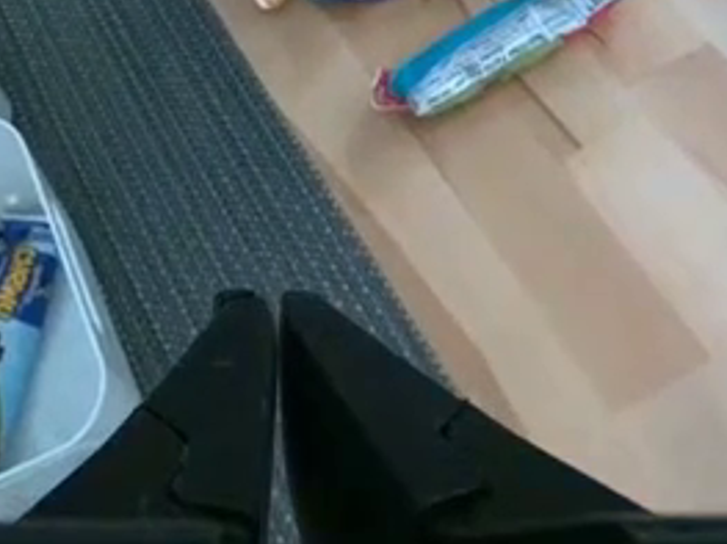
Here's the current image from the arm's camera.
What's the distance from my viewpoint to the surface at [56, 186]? 16.0 inches
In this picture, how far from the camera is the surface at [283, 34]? 16.9 inches
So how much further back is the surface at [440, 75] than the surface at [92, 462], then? 12.8 inches
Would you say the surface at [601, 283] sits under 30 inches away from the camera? Yes
